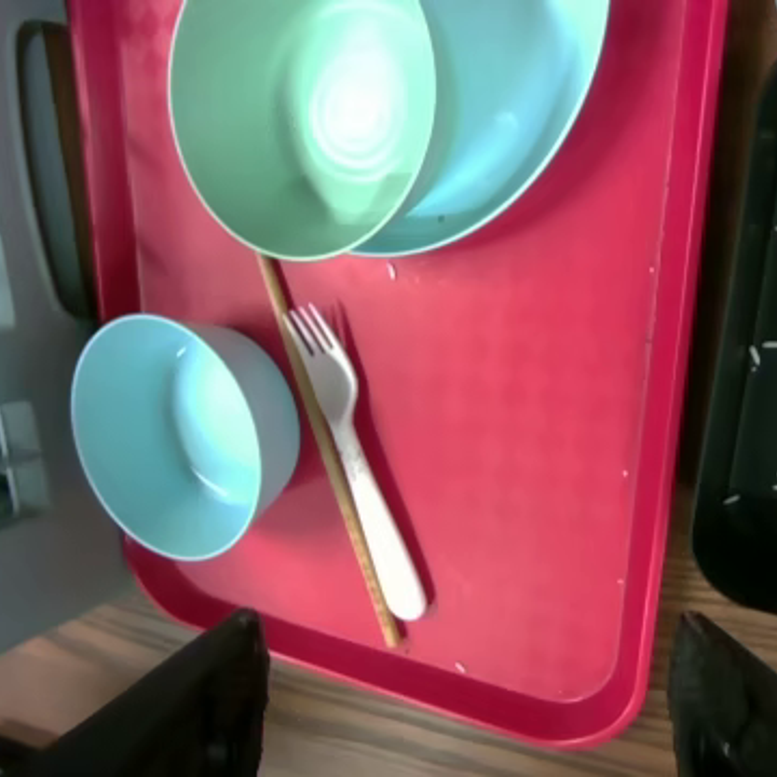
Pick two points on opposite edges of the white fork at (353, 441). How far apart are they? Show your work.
Physical size ≈ 15.9 cm
Edge pixels: (306, 307), (416, 619)
Size in the image = √((416 − 306)² + (619 − 307)²) = 331 px
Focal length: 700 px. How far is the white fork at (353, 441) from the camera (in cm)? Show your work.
Depth = focal length × physical size ÷ size in the image = 700 × 15.9 ÷ 331 = 33.6 cm
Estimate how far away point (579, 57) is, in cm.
24.4
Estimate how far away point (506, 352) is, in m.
0.30
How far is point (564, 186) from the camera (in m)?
0.27
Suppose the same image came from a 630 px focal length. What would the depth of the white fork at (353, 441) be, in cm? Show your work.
Depth = focal length × physical size ÷ size in the image = 630 × 15.9 ÷ 331 = 30.3 cm
